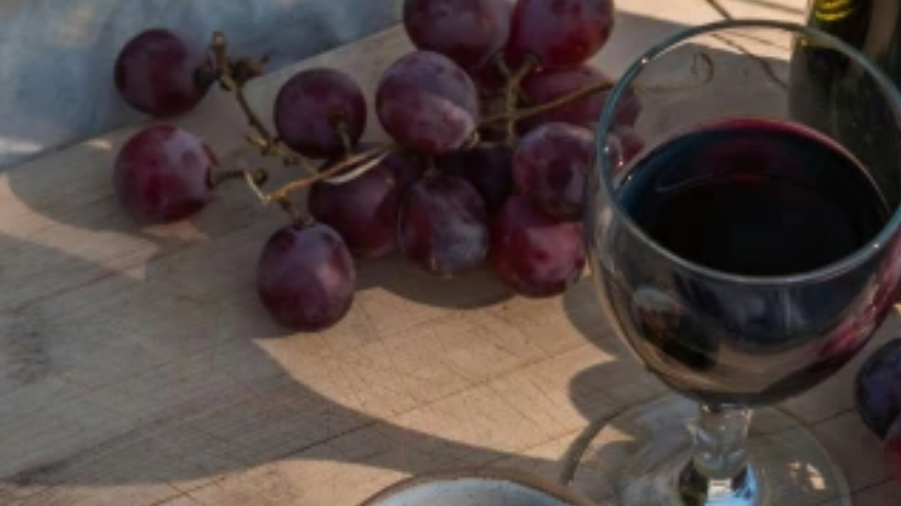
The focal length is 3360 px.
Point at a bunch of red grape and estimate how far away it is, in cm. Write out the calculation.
Position in the image: (433, 152)
Edge pixels: (115, 186), (632, 106)
Span in the image = sqrt((632 - 115)^2 + (186 - 106)^2) = 523 px
True span ≈ 12.7 cm
Depth = focal length * true span / span in the image = 3360 * 12.7 / 523 = 81.6 cm
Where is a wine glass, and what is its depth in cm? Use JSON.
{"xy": [740, 299], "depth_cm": 67.7}
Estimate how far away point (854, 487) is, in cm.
79.7
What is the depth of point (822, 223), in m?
0.714
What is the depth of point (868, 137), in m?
0.712
